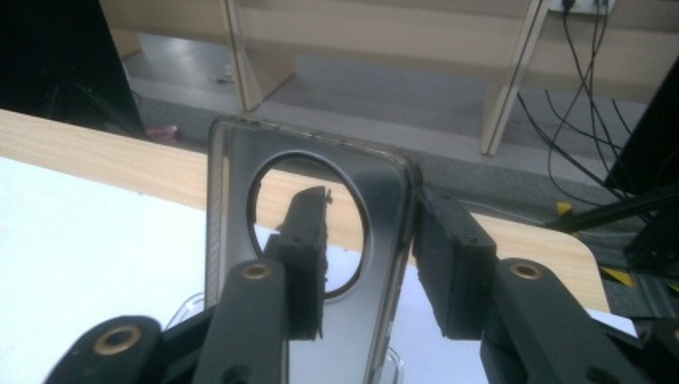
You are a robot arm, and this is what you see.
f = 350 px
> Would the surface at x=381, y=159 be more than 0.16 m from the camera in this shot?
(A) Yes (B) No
(B)
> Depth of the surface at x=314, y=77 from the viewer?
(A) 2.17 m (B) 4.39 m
(A)
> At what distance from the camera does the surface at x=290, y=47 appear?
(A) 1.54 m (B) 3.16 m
(A)
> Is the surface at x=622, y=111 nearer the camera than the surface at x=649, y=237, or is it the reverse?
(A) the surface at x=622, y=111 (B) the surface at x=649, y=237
(B)
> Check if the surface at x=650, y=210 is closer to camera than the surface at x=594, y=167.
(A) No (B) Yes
(B)
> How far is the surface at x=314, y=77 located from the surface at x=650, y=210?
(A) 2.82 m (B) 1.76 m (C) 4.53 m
(B)
